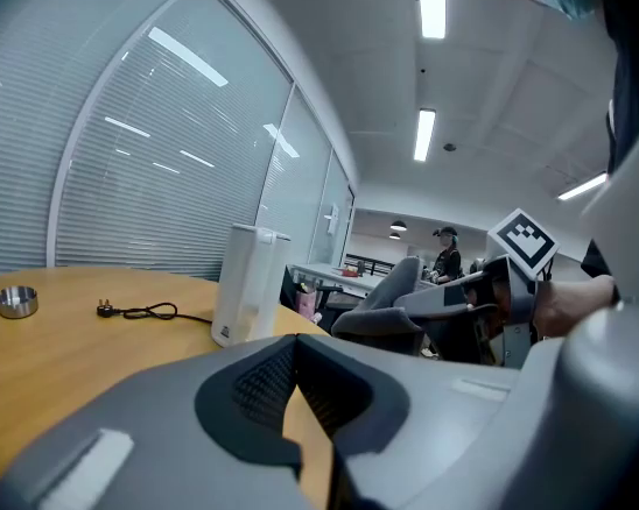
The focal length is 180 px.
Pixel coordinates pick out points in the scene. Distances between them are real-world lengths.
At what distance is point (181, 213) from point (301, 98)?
4.951 feet

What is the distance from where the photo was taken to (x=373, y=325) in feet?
0.594

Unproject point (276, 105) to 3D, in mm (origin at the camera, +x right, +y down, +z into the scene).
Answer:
(-297, -1145, 1065)

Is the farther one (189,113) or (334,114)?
(334,114)

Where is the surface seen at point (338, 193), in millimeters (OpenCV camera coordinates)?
(329, -1013, 2829)

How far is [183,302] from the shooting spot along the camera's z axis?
0.435 m

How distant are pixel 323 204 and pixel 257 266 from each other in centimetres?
217.1

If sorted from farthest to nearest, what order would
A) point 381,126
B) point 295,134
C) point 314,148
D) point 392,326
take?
point 381,126 > point 314,148 > point 295,134 > point 392,326

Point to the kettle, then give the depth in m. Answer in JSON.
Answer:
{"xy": [246, 287], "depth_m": 0.246}

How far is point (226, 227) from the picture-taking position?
0.972 m

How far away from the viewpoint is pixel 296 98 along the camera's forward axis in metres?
1.253

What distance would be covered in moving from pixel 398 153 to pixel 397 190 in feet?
2.920

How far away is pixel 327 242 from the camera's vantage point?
2753 mm

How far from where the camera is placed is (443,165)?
334.9 centimetres

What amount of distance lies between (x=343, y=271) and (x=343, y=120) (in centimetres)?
233.8

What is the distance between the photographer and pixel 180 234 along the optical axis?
2.316 ft

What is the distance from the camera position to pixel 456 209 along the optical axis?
3.561 metres
